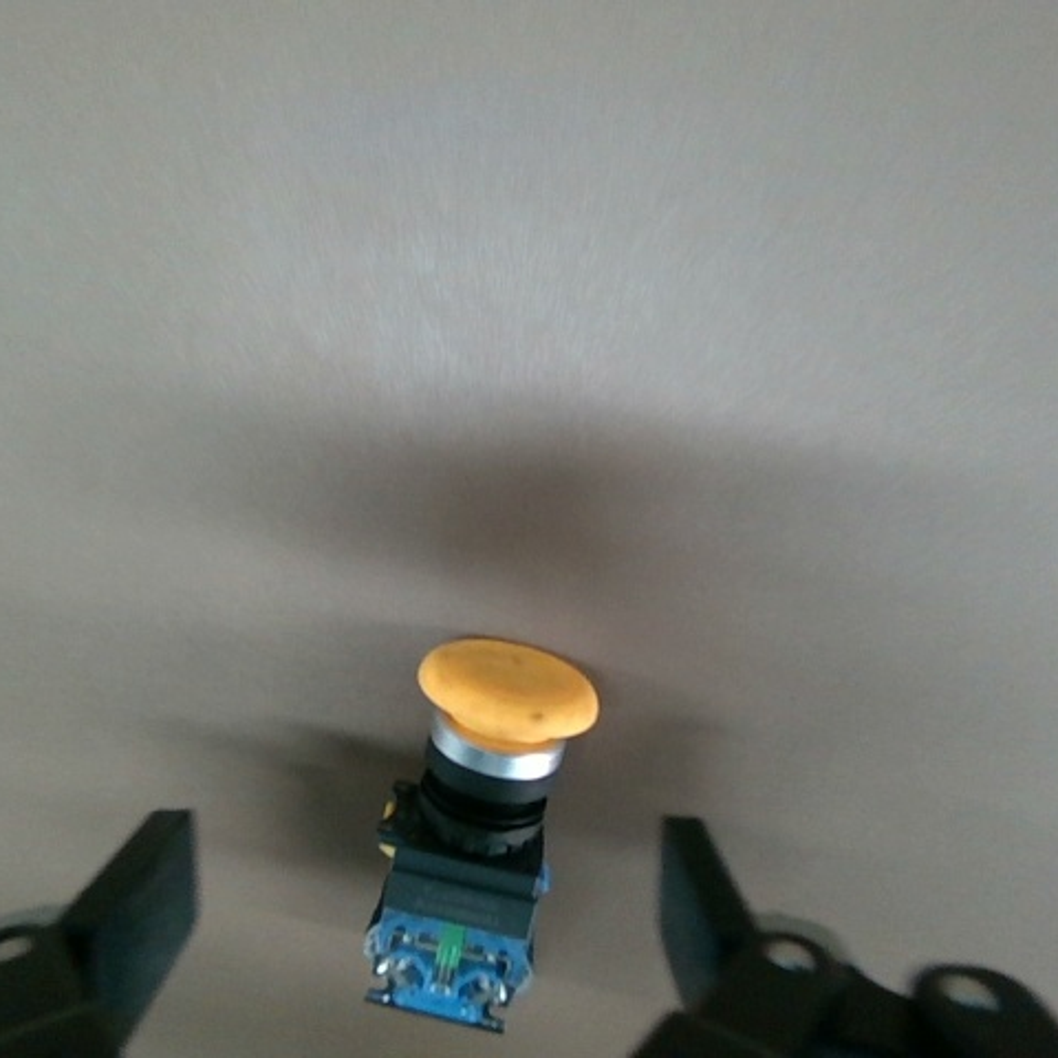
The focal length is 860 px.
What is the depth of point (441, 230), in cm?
18.6
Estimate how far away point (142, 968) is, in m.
0.128
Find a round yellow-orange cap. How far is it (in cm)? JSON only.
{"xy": [508, 693], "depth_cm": 18.1}
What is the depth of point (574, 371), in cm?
18.9
